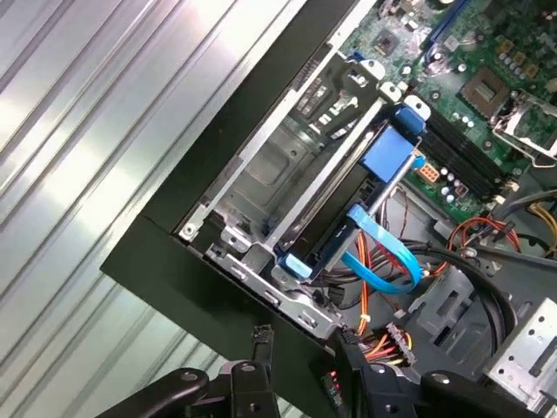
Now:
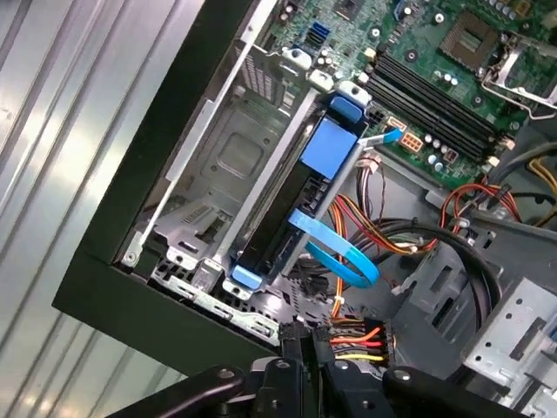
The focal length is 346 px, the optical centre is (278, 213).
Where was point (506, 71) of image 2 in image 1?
[514, 122]
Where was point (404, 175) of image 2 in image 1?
[416, 203]
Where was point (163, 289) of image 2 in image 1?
[217, 266]
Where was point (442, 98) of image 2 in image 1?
[459, 137]
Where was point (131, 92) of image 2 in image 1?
[169, 87]
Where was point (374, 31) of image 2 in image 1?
[406, 69]
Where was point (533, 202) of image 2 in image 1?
[527, 244]
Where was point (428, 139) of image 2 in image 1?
[444, 172]
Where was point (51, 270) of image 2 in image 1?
[50, 253]
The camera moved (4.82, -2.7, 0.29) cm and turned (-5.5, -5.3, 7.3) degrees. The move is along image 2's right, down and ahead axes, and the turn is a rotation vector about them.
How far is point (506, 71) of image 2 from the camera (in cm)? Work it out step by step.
Match in image 1: (514, 122)
Lens distortion: small
Corrected for the turn = (514, 122) rotated by (5.5, 5.3, -7.3) degrees = (557, 42)
Shift in x = 557 - 506 = 51 px
Pixels from centre = 557 - 278 = 279 px
Depth = (focal length × move right - pixels from centre × move ahead) / shift = (346 × 4.82 - 279 × 0.29) / 51 = (1667.72 - 80.91) / 51 = 1586.81 / 51 = 31.1 cm
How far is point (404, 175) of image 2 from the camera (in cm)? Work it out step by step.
Match in image 1: (416, 203)
Lens distortion: small
Corrected for the turn = (416, 203) rotated by (5.5, 5.3, -7.3) degrees = (451, 148)
Shift in x = 451 - 404 = 47 px
Pixels from centre = 451 - 278 = 173 px
Depth = (focal length × move right - pixels from centre × move ahead) / shift = (346 × 4.82 - 173 × 0.29) / 47 = (1667.72 - 50.17) / 47 = 1617.55 / 47 = 34.4 cm
